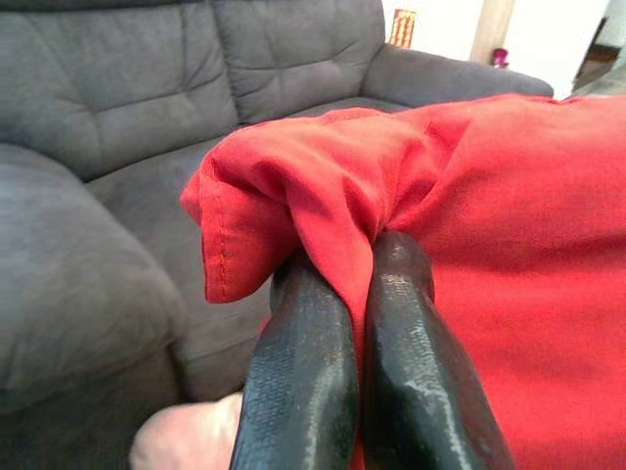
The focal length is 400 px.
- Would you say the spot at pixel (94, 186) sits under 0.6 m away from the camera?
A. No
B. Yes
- A
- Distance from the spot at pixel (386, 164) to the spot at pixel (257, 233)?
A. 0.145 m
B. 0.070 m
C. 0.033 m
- C
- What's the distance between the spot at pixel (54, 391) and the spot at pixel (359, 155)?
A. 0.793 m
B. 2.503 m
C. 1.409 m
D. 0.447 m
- D
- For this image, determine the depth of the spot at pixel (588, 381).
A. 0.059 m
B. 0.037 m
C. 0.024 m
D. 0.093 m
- D
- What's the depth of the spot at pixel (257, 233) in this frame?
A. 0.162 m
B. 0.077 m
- B
